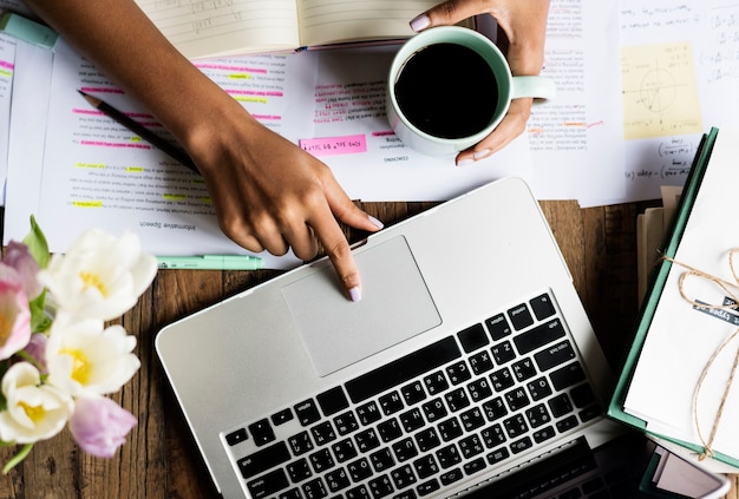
The laptop trackpad at pixel (366,316) lies at roughly 773 millimeters from the camera.
Looking through the camera, the coffee cup at pixel (453,90) is about 759 millimeters away.
From the lens, the spacebar key at pixel (403,369) is about 768 millimeters away.
